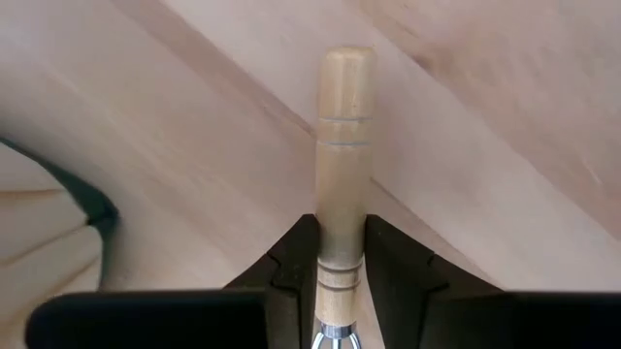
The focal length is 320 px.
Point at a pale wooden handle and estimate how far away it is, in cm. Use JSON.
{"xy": [345, 83], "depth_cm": 8.9}
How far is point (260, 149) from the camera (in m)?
0.138
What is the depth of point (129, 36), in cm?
13.5
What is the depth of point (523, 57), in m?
0.120
